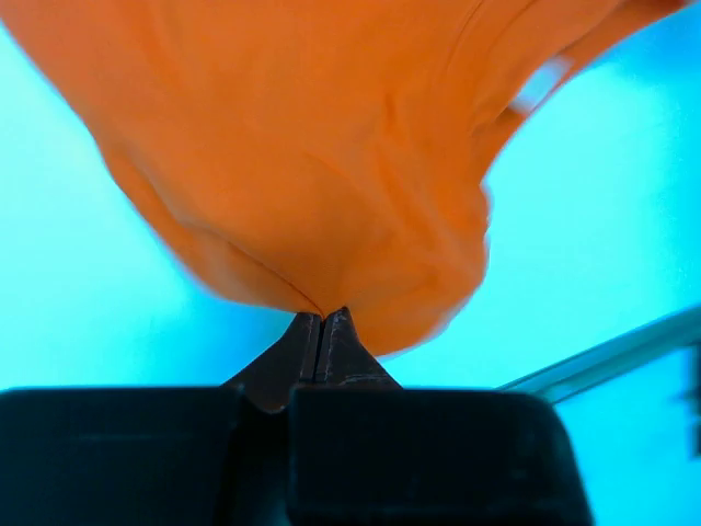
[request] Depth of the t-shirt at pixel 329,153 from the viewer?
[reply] 25.1 centimeters
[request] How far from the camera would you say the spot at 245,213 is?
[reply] 24.1 centimeters
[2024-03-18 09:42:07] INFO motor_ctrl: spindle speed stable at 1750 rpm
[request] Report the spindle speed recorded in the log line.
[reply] 1750 rpm
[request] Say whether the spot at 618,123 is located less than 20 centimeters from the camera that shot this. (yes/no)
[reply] No
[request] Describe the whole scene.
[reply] A dark gripper at the bottom of the view has its fingertips closed on a piece of orange fabric, which spreads across the upper part of the photo. Behind it is a bright cyan-blue background, with a teal bar running diagonally at the lower right.
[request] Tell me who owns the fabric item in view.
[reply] I can't tell who owns it from the photo.
